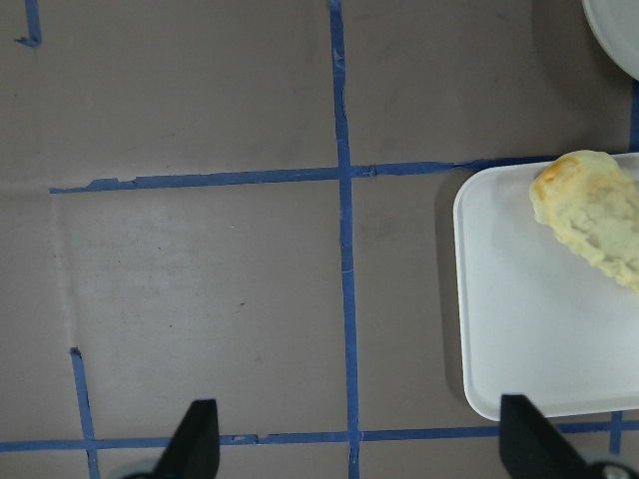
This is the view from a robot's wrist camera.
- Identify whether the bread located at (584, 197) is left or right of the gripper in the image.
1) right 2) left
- 1
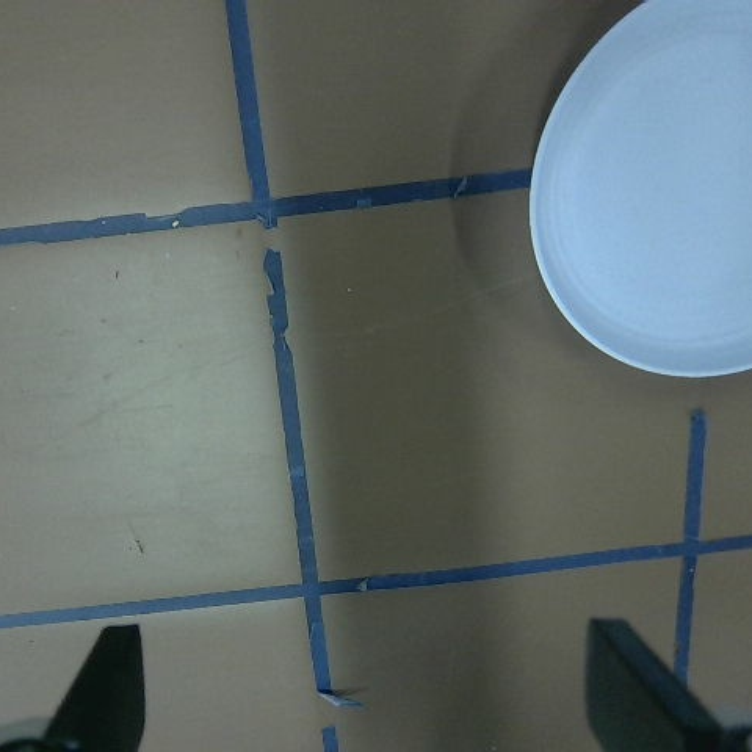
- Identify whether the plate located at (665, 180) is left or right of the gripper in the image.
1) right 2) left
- 1
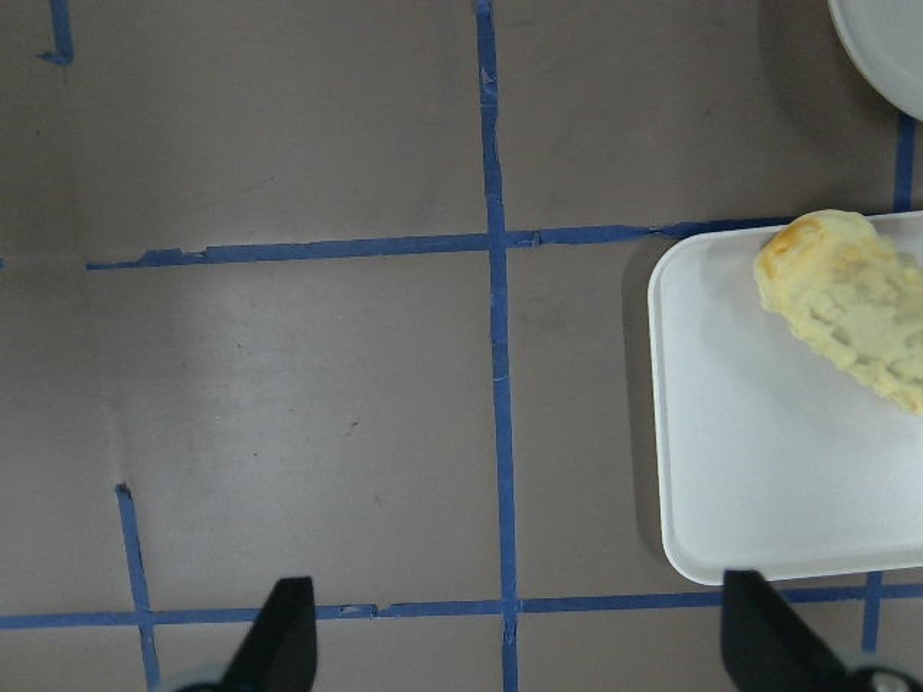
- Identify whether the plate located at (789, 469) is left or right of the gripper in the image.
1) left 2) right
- 2
